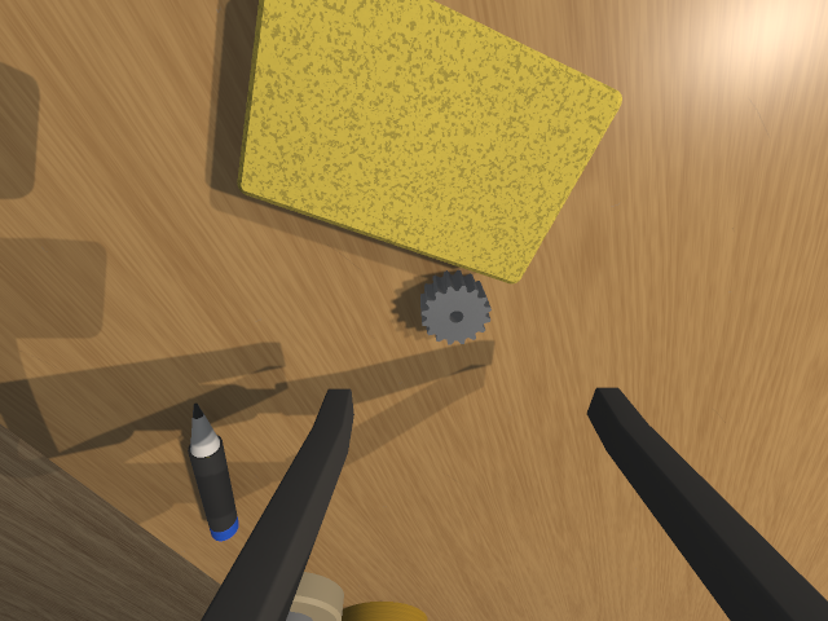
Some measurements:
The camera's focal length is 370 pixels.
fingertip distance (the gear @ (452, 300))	4 centimetres.
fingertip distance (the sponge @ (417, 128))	10 centimetres.
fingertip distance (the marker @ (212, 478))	17 centimetres.
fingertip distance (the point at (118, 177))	16 centimetres.
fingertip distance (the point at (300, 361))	9 centimetres.
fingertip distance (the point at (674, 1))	15 centimetres.
